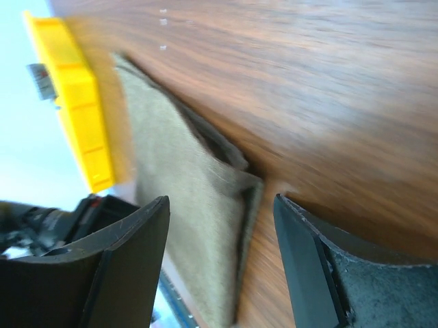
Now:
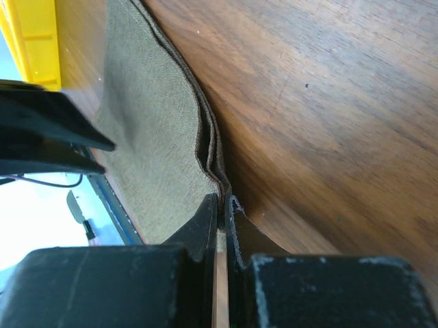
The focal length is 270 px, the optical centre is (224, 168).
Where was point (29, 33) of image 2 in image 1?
[87, 148]
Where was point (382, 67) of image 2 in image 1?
[249, 116]
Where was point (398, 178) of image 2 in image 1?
[284, 182]
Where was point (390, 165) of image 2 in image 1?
[277, 174]
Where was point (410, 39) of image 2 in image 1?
[252, 98]
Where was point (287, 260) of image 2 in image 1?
on the gripper
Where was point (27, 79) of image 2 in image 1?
[89, 182]
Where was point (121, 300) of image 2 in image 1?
on the gripper
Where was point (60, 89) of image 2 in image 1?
[113, 185]
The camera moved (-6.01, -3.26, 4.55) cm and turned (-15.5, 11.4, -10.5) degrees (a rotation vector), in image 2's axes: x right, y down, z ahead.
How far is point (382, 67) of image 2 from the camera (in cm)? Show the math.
In image 1: (249, 116)
Lens distortion: small
Corrected for the turn = (249, 116) rotated by (15.5, -11.4, 10.5) degrees = (212, 35)
Shift in x = 212 − 382 = -170 px
Pixels from centre = 212 − 224 = -12 px
Depth = (focal length × move right − pixels from centre × move ahead) ÷ shift = (270 × (-6.01) − (-12) × 4.55) ÷ (-170) = (-1622.7 − (-54.6)) ÷ (-170) = -1568.1 ÷ (-170) = 9.2 cm
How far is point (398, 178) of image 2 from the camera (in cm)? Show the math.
In image 1: (284, 182)
Lens distortion: small
Corrected for the turn = (284, 182) rotated by (15.5, -11.4, 10.5) degrees = (233, 115)
Shift in x = 233 − 398 = -165 px
Pixels from centre = 233 − 224 = 9 px
Depth = (focal length × move right − pixels from centre × move ahead) ÷ shift = (270 × (-6.01) − 9 × 4.55) ÷ (-165) = (-1622.7 − 40.95) ÷ (-165) = -1663.65 ÷ (-165) = 10.1 cm
